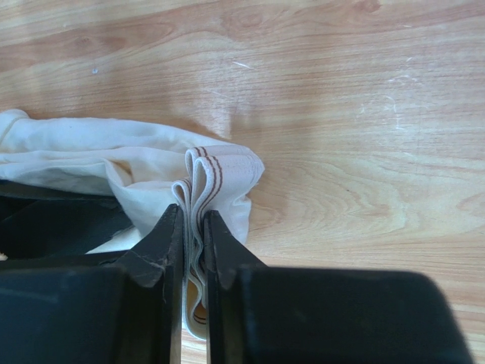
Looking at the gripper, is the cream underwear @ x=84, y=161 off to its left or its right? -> In this image, the cream underwear @ x=84, y=161 sits on the gripper's left.
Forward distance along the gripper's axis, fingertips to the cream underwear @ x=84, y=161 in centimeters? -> Moving straight along its axis, the tool tip reaches the level of the cream underwear @ x=84, y=161 after 3.6 centimeters.
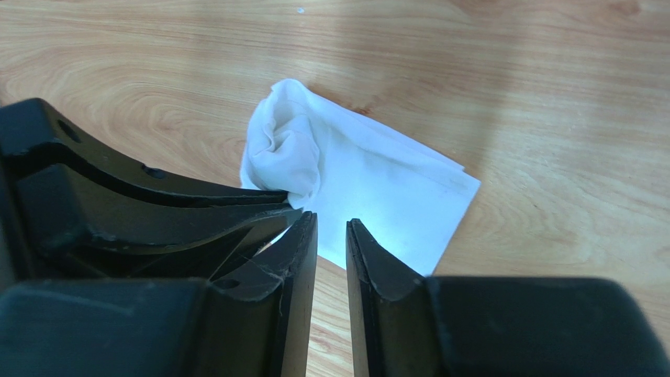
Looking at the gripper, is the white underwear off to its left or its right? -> In this image, the white underwear sits on the gripper's right.
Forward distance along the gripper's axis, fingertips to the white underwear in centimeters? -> Moving straight along its axis, the tool tip reaches the level of the white underwear after 3.1 centimeters.
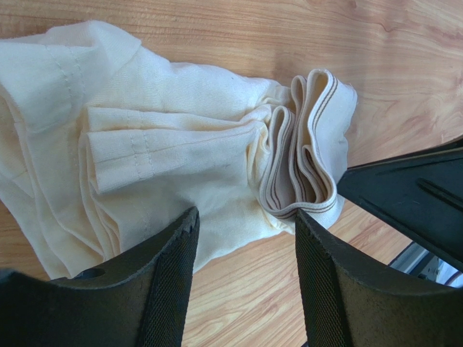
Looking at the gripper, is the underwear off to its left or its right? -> In this image, the underwear sits on the gripper's left.
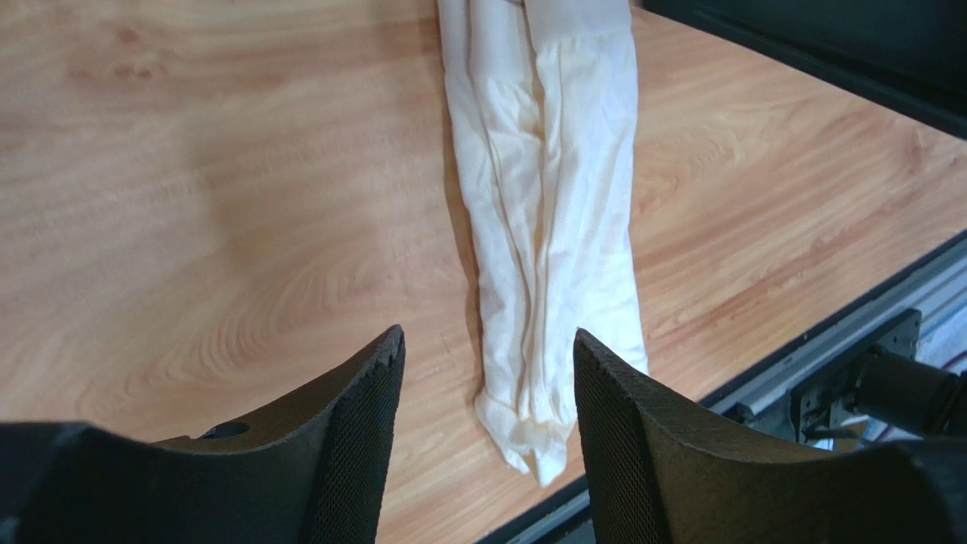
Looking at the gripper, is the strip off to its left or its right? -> In this image, the strip sits on the gripper's right.
